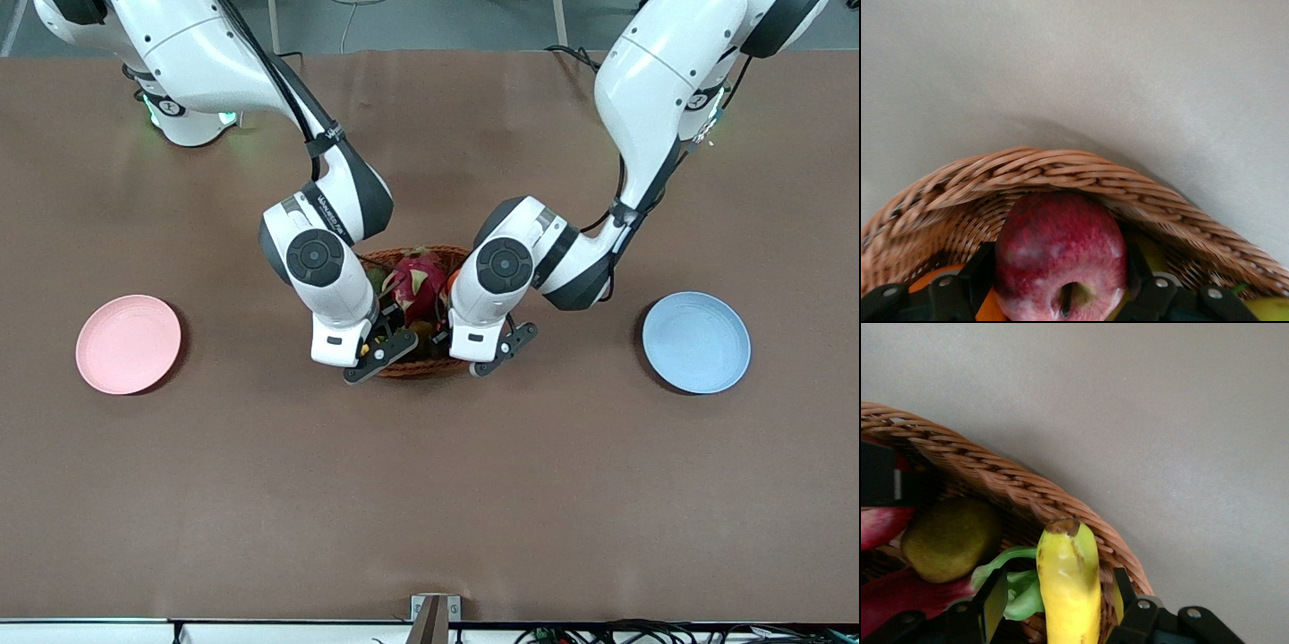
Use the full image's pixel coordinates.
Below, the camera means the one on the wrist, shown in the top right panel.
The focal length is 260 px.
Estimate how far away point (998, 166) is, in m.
0.127
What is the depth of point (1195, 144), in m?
0.196
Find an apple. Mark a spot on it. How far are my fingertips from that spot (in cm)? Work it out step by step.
Where the fingertips would meet: pixel (1061, 261), depth ≈ 16.4 cm
Apple: pixel (1061, 257), depth ≈ 11.9 cm
Ahead = object depth − fingertip depth = 11.9 − 16.4 = -4.5 cm
Right of the fingertips ≈ 0.3 cm
Down from the fingertips ≈ -1.9 cm
Distance = √(ahead² + right² + down²) = √((-4.5)² + 0.3² + (-1.9)²) = 4.9 cm
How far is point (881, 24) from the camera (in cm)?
16.2
